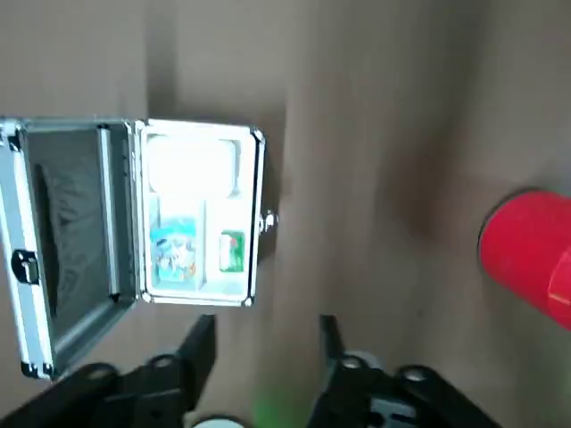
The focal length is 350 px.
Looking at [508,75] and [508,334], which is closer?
[508,75]

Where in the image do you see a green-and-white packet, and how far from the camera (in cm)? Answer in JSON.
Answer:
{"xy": [232, 251], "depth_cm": 49.2}

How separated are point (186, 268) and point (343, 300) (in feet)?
0.983

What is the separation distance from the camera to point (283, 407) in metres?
0.711

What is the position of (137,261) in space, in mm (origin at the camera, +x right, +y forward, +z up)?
(-205, 473, -59)

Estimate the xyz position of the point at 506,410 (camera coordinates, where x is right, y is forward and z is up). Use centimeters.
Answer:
(47.9, 74.9, -41.9)

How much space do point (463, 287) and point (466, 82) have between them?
0.367 metres

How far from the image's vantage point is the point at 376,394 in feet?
0.317

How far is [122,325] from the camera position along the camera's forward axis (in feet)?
2.081

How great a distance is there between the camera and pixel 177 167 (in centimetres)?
44.5

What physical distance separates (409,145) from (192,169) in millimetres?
351

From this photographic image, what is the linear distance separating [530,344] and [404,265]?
13.34 inches

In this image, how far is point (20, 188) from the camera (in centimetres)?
27.8

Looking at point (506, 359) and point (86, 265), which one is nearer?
point (86, 265)

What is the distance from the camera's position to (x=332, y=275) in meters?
0.630

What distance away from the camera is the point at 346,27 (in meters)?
0.512

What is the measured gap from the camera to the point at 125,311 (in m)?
0.460
